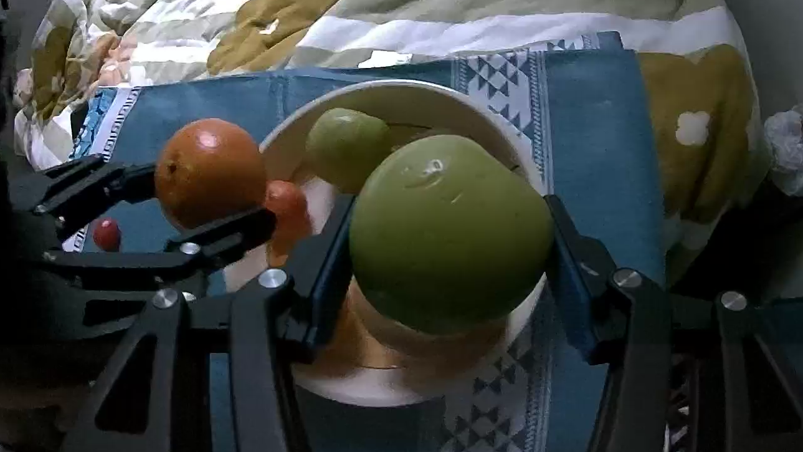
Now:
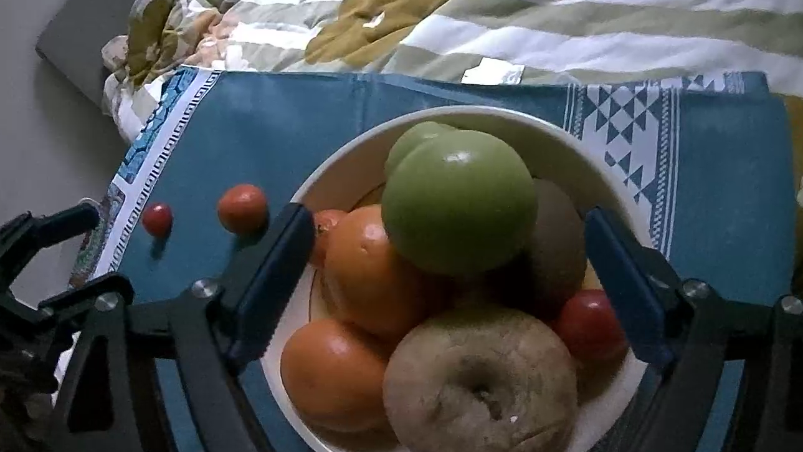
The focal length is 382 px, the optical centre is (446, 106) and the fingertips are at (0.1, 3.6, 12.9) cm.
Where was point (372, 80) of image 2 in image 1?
[287, 75]
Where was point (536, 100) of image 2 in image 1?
[427, 74]
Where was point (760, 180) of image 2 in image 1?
[621, 115]
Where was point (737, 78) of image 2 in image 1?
[593, 38]
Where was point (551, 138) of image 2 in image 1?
[447, 98]
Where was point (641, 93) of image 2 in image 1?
[512, 57]
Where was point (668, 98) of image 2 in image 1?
[535, 59]
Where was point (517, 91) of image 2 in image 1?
[409, 69]
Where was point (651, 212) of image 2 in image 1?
[532, 145]
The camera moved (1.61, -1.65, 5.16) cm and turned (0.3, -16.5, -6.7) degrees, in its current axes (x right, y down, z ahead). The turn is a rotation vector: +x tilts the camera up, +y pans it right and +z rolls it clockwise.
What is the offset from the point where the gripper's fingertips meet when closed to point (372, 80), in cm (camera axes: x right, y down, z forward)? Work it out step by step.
Same point in image 1: (287, 75)
Lens distortion: too large to triangulate
Depth by eye ≈ 29.7 cm
Right of the camera = (x - centre x) · depth / focal length = (372 - 446) · 29.7 / 382 = -5.8 cm
Down from the camera = (y - centre y) · depth / focal length = (80 - 106) · 29.7 / 382 = -2.0 cm
From the fingertips = (right, down, depth) - fingertips = (-5.8, -2.0, 29.7) - (0.1, 3.6, 12.9) = (-5.9, -5.6, 16.8) cm
Between the fingers? no
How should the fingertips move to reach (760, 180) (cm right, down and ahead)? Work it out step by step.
Same point in image 1: (621, 115)
Lens distortion: too large to triangulate
Depth by eye ≈ 14.6 cm
Right of the camera ≈ 16.4 cm
Down from the camera ≈ 3.9 cm
From the fingertips = (right, down, depth) - fingertips = (16.4, 3.9, 14.6) - (0.1, 3.6, 12.9) = (16.3, 0.3, 1.7) cm
Between the fingers? no
